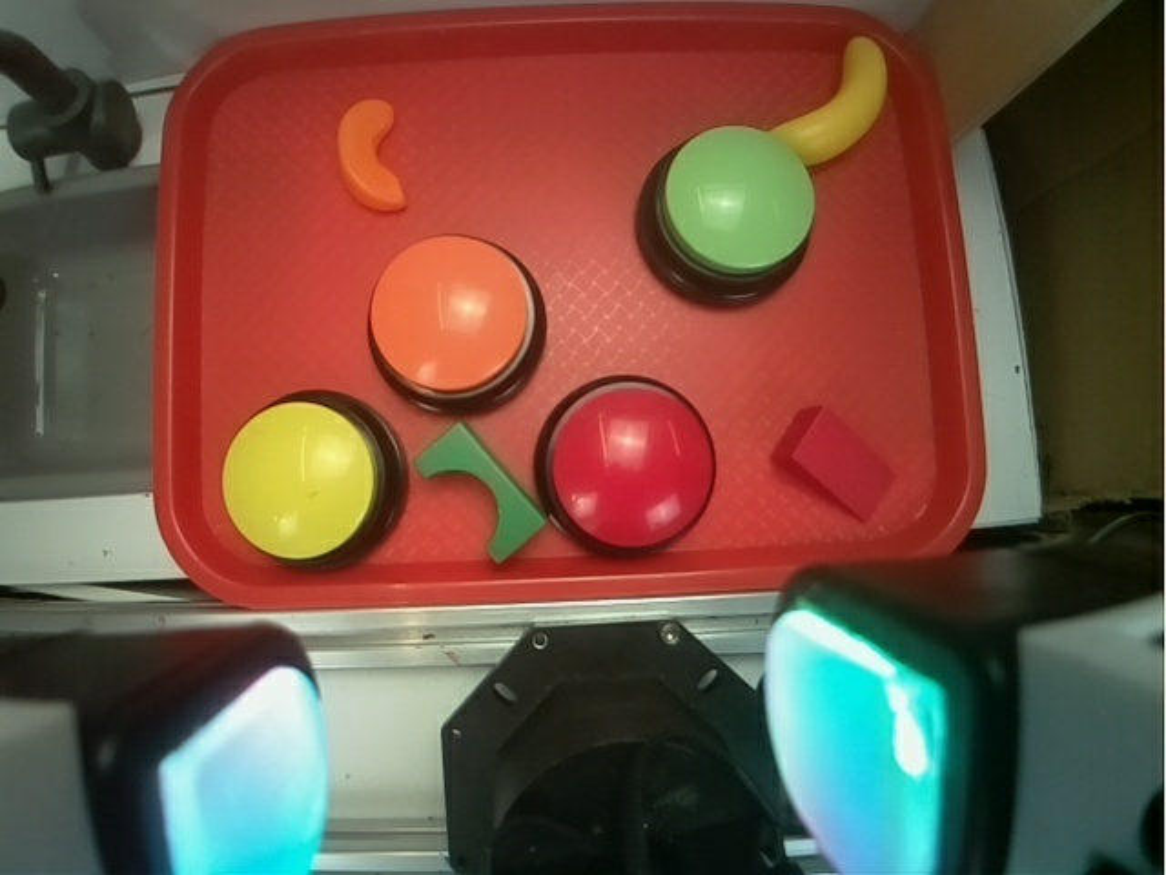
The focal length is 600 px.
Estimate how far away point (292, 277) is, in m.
0.309
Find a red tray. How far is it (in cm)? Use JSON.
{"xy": [563, 101], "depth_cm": 31.3}
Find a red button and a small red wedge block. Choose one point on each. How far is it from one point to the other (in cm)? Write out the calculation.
Red button: pixel (631, 462), depth ≈ 27.0 cm
Small red wedge block: pixel (835, 462), depth ≈ 29.3 cm
Gap in the image plane ≈ 10.4 cm
Depth gap = 29.3 - 27.0 = 2.3 cm
Straight-line distance = sqrt(gap in the image plane^2 + depth gap^2) = sqrt(10.4^2 + 2.3^2) = 10.7 cm
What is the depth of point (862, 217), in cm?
30.7
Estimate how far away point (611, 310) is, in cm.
30.7
